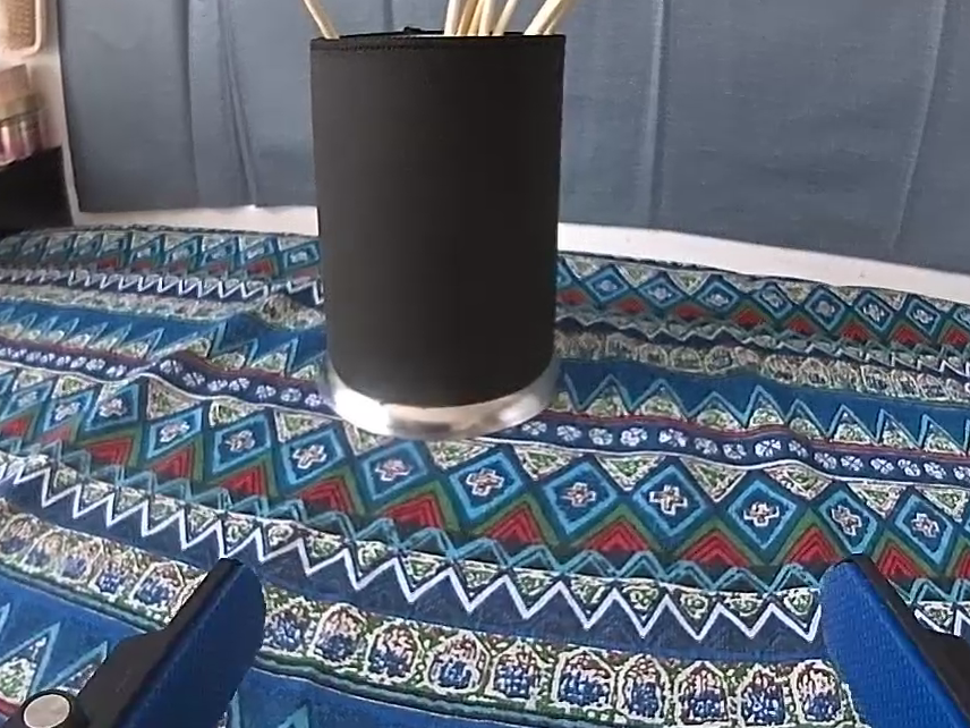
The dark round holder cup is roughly 4.0in across.
